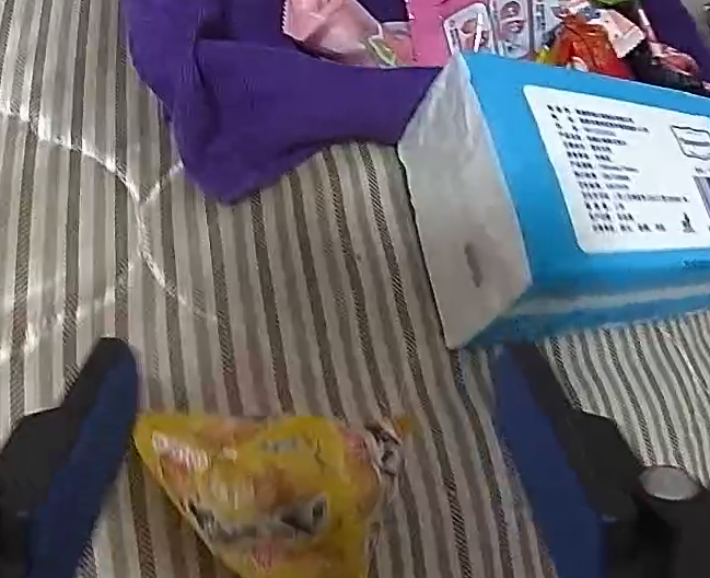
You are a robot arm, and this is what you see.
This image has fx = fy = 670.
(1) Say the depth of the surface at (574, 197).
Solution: It's roughly 8.0 in from the lens.
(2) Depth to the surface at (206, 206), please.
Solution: Roughly 8.7 in.
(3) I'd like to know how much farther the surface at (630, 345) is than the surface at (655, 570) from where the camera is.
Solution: Looks like 7.9 in.
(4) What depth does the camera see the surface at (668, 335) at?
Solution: The surface at (668, 335) sits about 11.1 in away.
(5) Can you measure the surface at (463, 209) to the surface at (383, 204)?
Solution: Just about 1.6 in.
